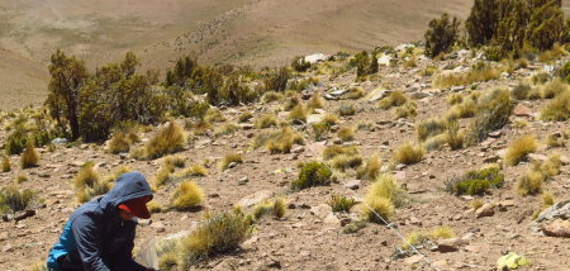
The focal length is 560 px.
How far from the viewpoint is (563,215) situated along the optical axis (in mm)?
6019

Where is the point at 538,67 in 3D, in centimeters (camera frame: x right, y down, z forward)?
(726, -193, 1635)

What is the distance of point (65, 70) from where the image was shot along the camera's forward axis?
1605 centimetres

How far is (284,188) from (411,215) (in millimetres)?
2545

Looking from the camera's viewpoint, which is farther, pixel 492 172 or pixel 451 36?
pixel 451 36

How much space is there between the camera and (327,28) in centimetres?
6475

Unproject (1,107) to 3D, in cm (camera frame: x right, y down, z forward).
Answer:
(-1528, -154, 2962)

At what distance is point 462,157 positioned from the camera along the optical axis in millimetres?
9352

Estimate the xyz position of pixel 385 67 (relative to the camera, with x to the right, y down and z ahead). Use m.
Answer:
(3.93, -2.65, 22.15)

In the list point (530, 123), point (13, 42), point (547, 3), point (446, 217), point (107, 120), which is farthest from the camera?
point (13, 42)

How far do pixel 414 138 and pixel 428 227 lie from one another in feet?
15.4

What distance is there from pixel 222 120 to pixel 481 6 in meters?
15.3

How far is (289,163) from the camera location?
10.7 m

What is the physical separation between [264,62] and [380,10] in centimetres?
3911

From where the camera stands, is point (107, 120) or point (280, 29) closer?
point (107, 120)

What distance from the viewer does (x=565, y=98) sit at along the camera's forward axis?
35.4ft

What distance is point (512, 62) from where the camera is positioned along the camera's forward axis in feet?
56.6

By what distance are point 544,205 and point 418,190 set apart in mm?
1853

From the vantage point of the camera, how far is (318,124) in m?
13.0

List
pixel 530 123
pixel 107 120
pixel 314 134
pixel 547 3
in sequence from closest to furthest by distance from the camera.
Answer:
1. pixel 530 123
2. pixel 314 134
3. pixel 107 120
4. pixel 547 3

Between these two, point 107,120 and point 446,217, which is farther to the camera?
point 107,120

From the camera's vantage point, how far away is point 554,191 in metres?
7.03

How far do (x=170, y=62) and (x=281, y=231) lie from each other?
183 ft
